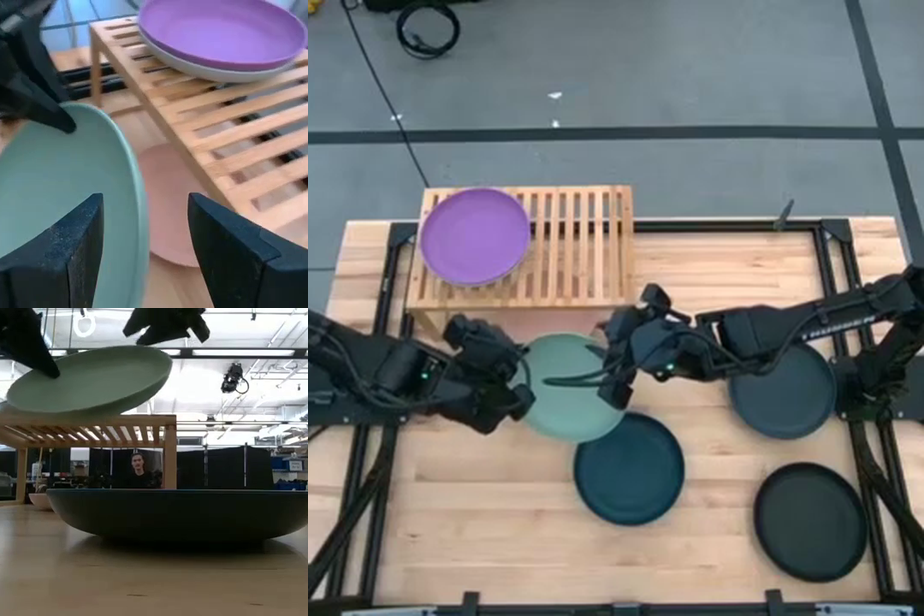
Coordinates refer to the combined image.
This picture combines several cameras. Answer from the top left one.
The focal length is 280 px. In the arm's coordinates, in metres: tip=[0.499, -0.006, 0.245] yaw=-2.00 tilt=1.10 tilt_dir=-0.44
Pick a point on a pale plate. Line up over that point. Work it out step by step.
Pale plate: pixel (218, 73)
Where the gripper would land: (144, 232)
Gap right in the image ≈ 0.085 m
Gap up in the image ≈ 0.189 m
Image right, in the arm's axes = (cos(yaw), sin(yaw)) = (cos(-2.00), sin(-2.00)) = (-0.416, -0.909)
Image up, in the arm's axes = (-sin(yaw), cos(yaw)) = (0.909, -0.416)
Move = gap right × image right + gap up × image up = 0.085 × (-0.416, -0.909) + 0.189 × (0.909, -0.416) = (0.136, -0.156) m
New position = tip + move = (0.499, -0.006) + (0.136, -0.156) = (0.635, -0.162) m
Distance to move = √(0.136² + (-0.156)²) = 0.207 m
Already lined up (within 0.02 m)? 0.207 ≥ 0.02, so no
